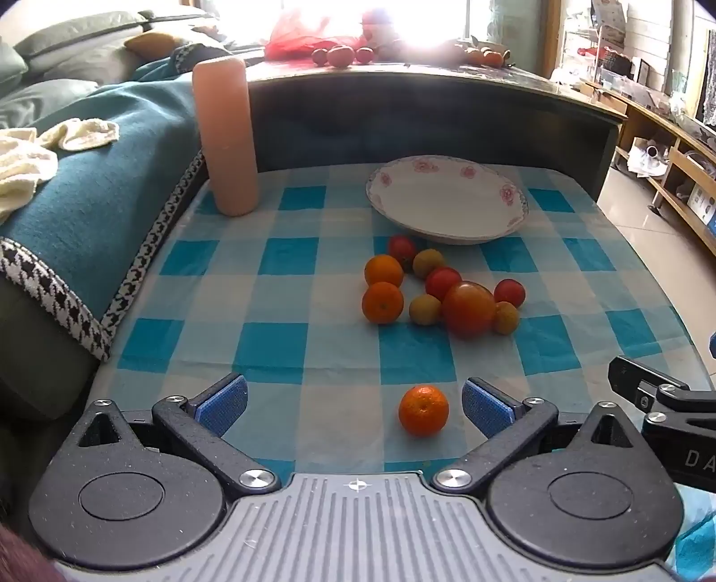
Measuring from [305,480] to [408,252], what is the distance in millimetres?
255

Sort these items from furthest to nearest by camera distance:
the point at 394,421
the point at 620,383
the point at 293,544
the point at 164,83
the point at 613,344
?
the point at 164,83 → the point at 613,344 → the point at 394,421 → the point at 620,383 → the point at 293,544

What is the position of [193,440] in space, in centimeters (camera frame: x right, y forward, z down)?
(-4.1, 7.2, 3.5)

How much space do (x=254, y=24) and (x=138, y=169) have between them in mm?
1750

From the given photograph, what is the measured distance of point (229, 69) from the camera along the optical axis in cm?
25.1

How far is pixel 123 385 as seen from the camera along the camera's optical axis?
0.719 ft

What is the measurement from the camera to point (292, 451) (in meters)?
0.197

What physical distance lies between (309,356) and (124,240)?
0.676ft

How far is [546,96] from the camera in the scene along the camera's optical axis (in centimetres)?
33.5

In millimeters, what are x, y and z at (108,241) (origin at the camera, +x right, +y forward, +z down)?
(-216, 230, -54)

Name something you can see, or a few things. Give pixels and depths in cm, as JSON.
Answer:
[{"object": "white plate", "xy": [448, 199], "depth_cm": 37.4}, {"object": "checked cloth", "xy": [278, 314], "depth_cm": 27.4}, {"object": "tall pink tube", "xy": [226, 134], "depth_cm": 29.8}]

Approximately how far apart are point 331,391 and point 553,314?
204 mm

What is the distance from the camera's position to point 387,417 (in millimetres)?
213

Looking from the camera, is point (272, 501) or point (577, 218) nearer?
point (272, 501)

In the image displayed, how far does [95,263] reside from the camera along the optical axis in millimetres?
213

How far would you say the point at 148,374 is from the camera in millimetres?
229

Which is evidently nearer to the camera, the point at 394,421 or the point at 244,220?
the point at 394,421

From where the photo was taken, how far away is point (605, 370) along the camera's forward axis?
21.9cm
